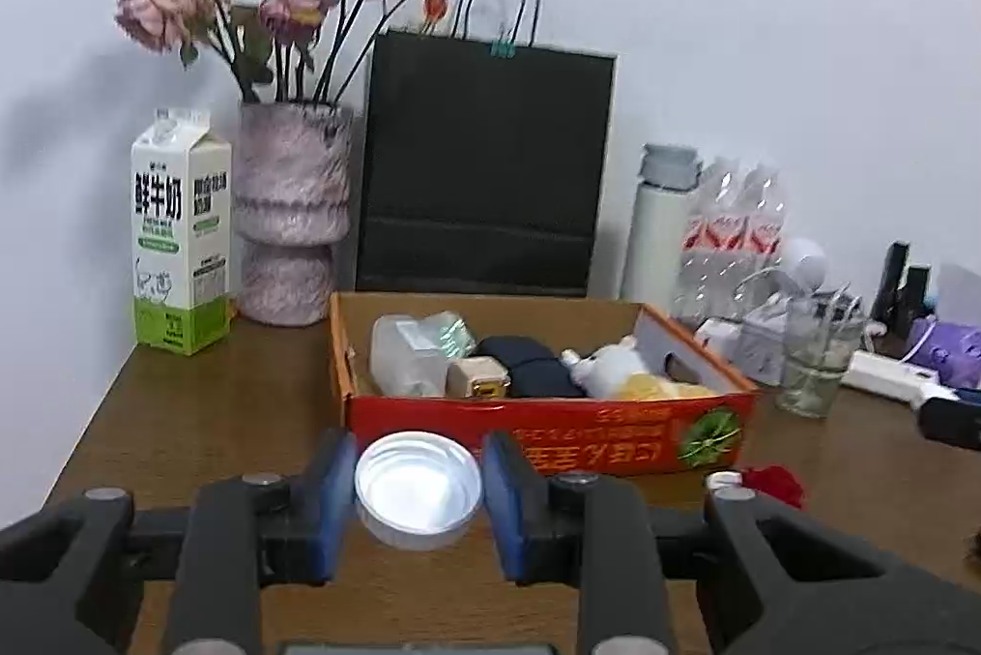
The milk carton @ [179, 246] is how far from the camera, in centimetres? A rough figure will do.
Looks like 63 centimetres.
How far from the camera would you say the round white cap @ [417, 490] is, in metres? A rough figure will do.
Close to 0.14 metres.
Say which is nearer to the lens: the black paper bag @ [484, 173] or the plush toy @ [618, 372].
The nearer one is the plush toy.
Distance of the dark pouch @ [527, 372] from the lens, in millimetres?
Approximately 624 millimetres.
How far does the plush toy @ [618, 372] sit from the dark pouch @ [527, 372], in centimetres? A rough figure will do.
About 9 centimetres apart.
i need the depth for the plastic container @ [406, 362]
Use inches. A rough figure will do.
22 inches.
